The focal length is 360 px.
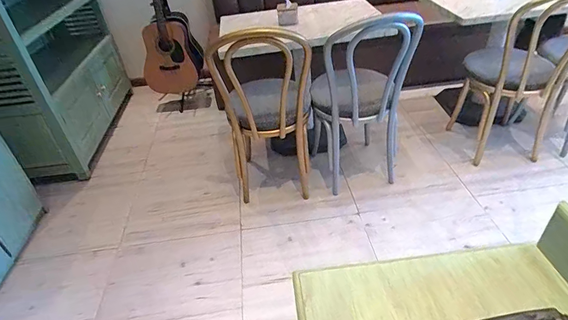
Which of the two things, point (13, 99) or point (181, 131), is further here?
point (181, 131)

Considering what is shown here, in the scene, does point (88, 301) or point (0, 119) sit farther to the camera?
point (0, 119)

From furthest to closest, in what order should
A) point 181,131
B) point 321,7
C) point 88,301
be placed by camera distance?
point 181,131 → point 321,7 → point 88,301

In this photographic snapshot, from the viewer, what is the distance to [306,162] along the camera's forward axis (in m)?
1.659

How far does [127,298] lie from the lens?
153.6 cm

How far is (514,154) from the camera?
80.78 inches

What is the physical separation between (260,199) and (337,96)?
0.665 metres

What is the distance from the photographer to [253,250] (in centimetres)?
163.9

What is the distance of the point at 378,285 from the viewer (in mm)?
568

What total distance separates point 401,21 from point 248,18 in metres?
1.014

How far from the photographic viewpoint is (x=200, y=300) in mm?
1461

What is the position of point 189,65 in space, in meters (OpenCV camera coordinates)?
(-0.673, -0.676, 2.549)

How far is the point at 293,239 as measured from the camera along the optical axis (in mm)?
1671

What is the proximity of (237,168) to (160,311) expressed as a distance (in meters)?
0.760

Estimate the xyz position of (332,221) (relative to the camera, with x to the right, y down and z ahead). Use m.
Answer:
(0.236, 0.296, 1.733)

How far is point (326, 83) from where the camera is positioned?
5.651 feet

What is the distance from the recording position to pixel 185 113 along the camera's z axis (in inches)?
105.28

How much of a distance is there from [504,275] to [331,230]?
3.774 feet

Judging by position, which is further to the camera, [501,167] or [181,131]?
[181,131]

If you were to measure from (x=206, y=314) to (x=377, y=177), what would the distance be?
3.563ft

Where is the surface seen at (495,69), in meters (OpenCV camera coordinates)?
(1.144, -0.487, 1.930)

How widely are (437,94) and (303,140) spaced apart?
4.857ft

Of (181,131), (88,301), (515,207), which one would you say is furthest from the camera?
(181,131)
